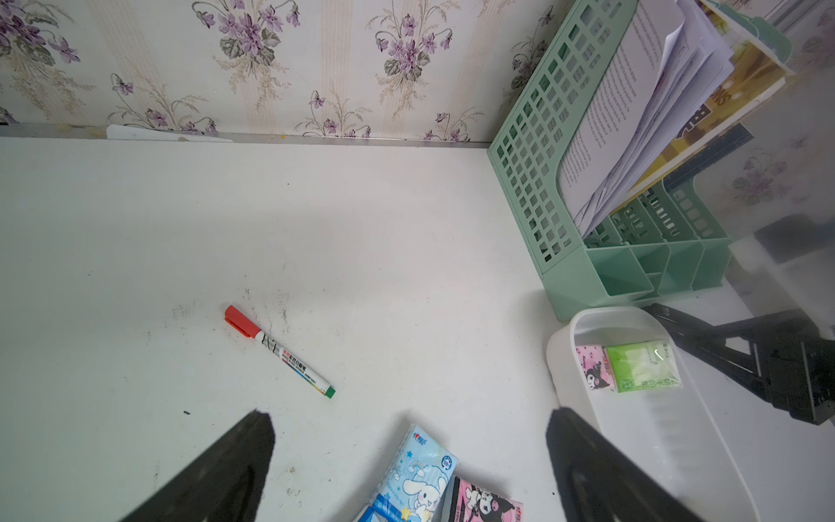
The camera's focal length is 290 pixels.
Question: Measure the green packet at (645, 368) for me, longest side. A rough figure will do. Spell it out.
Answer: eighty-four millimetres

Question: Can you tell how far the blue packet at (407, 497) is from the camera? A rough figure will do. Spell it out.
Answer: two hundred sixty-five millimetres

